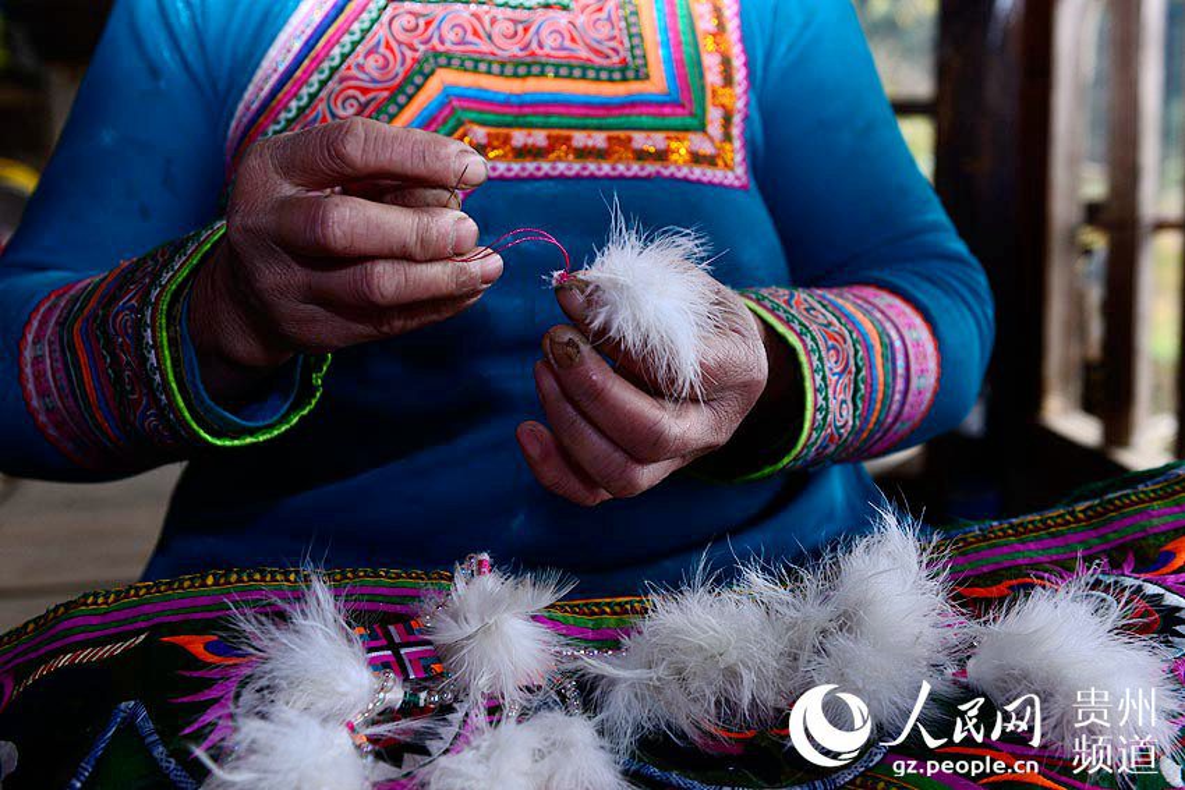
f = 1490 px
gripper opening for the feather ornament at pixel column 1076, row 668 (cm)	8.5
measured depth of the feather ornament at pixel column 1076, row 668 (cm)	56.5
